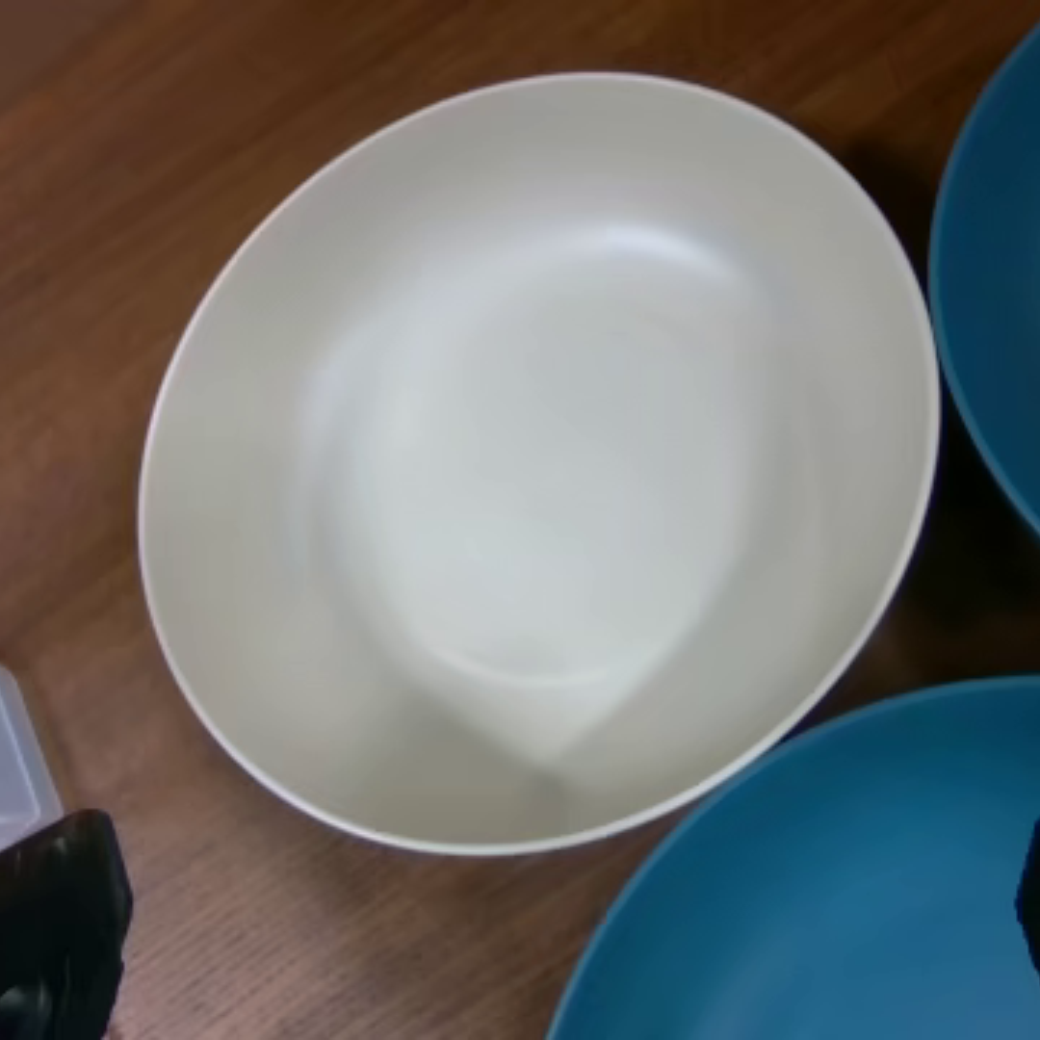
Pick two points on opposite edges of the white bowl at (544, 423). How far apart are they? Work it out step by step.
Physical size ~ 20.0 cm
Edge pixels: (189, 695), (889, 229)
Apparent size = sqrt((889 - 189)**2 + (695 - 229)**2) = 841 px
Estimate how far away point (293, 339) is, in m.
0.278
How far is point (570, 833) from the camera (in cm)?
19.2
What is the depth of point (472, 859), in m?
0.242
